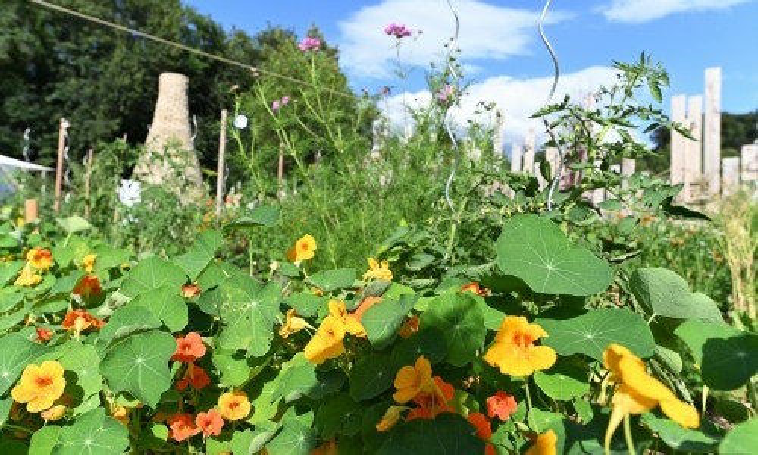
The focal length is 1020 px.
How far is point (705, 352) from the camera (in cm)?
80.1
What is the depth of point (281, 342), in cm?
88.3
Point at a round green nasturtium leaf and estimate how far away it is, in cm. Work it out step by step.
Location: (549, 258)
Endpoints: (501, 235), (607, 287)
Size in pixels = sqrt((607 - 501)^2 + (287 - 235)^2) = 118 px
Actual size: about 9.7 cm
Depth = focal length * actual size / size in pixels = 1020 * 9.7 / 118 = 83.8 cm
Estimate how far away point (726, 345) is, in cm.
80.1
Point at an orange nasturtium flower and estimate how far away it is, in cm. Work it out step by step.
Location: (519, 348)
Endpoints: (494, 342), (557, 358)
Size in pixels = sqrt((557 - 494)^2 + (358 - 342)^2) = 65 px
Actual size: about 5.1 cm
Depth = focal length * actual size / size in pixels = 1020 * 5.1 / 65 = 80.0 cm
